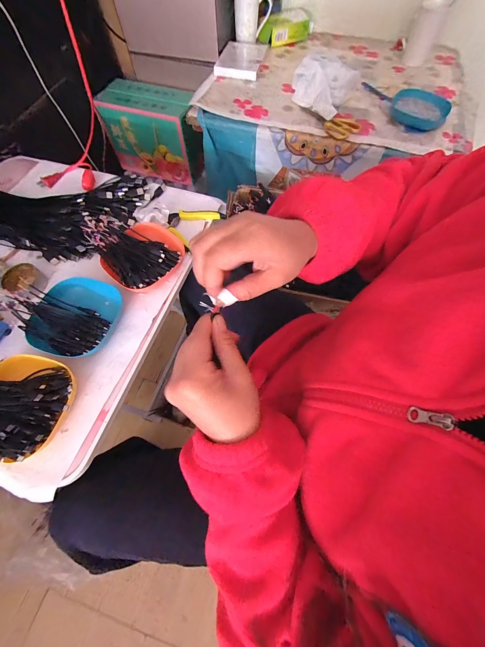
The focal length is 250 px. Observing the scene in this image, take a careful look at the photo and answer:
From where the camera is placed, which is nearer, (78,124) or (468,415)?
(468,415)

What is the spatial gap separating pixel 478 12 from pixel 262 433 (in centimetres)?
125.3

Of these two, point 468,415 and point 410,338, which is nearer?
point 468,415

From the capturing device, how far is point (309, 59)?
646 millimetres

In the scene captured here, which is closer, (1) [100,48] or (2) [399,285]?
(2) [399,285]

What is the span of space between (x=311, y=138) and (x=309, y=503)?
2.519 feet

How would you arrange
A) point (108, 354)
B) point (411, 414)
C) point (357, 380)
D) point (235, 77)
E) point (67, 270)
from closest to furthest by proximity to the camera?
point (411, 414) → point (357, 380) → point (108, 354) → point (67, 270) → point (235, 77)

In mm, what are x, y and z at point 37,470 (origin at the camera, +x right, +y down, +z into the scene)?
(-286, 205, 353)

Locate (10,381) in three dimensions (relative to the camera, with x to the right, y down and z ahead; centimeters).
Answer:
(-34.8, 8.7, 37.8)

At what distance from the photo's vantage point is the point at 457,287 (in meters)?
0.185

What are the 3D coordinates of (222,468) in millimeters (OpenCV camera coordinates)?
(-16, 116, 202)

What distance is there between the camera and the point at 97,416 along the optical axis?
0.380 metres

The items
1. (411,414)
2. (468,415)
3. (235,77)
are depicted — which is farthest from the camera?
(235,77)

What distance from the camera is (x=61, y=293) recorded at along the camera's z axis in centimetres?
44.5

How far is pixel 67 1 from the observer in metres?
0.692

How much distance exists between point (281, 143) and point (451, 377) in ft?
2.336

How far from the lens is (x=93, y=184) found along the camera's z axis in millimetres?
582

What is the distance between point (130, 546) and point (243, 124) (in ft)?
2.989

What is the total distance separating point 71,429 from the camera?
1.223 feet

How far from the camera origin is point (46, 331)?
412mm

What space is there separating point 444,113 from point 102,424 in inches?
40.50

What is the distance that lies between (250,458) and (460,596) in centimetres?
12.9

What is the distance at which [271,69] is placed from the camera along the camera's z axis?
2.550 feet
